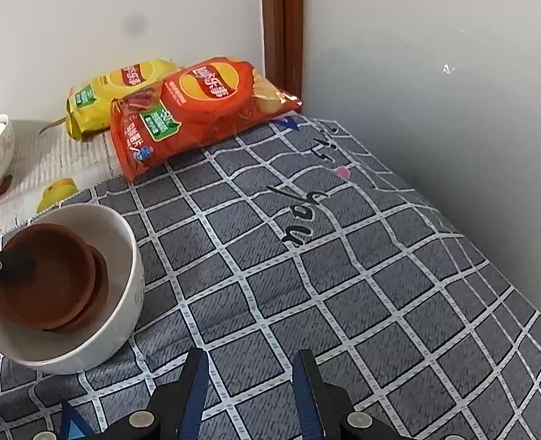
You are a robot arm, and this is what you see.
How far is the table at [350, 297] away from the brown wooden post at [280, 1]? Reply in plain English. Answer: Measured in 3D, the distance from the table at [350, 297] to the brown wooden post at [280, 1] is 19.8 inches.
How far is the spot at pixel [524, 235] away from the spot at pixel [7, 95]? Reply in plain English. Answer: Measured in 3D, the distance from the spot at pixel [524, 235] to the spot at pixel [7, 95] is 28.6 inches.
How far is the spot at pixel [461, 310] away from the spot at pixel [125, 318]? Reply in plain English. Answer: Measured in 3D, the distance from the spot at pixel [461, 310] to the spot at pixel [125, 318] is 9.1 inches.
How far is the spot at pixel [16, 339] away from the spot at pixel [456, 138]? Reply in plain English. Answer: Measured in 3D, the distance from the spot at pixel [16, 339] to the spot at pixel [456, 138] is 18.1 inches.
Which has the larger depth value, the brown wooden post at [280, 1] or the table at [350, 297]? Reply in plain English. Answer: Of the pair the brown wooden post at [280, 1] and the table at [350, 297], the one farther out is the brown wooden post.
Depth reading at the spot at pixel [524, 235]? Reply in plain English. Answer: Along the camera's viewing axis, the spot at pixel [524, 235] is 11.0 inches out.
